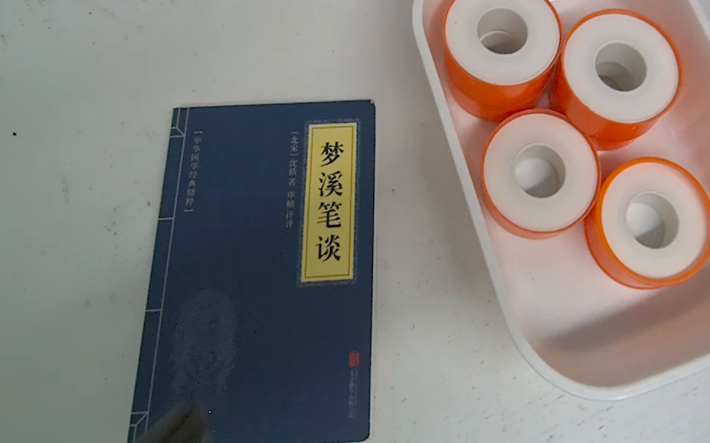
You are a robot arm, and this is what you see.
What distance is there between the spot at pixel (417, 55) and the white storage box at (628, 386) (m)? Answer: 0.229 m or so.
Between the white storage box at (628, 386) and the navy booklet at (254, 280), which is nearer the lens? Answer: That's the white storage box.
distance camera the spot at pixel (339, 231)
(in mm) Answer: Somewhere near 320 mm.
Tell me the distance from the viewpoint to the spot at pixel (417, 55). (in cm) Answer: Close to 34.2 cm.
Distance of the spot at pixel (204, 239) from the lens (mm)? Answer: Roughly 337 mm from the viewpoint.
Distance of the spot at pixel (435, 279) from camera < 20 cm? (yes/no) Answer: no
